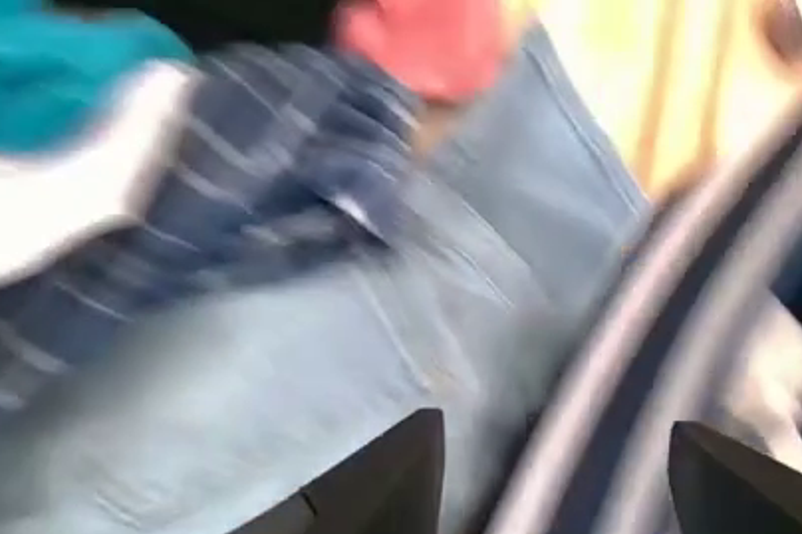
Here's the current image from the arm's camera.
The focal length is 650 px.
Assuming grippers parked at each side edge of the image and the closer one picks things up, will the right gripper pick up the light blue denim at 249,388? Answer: no
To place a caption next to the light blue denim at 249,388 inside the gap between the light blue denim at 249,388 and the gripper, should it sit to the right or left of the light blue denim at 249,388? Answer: right
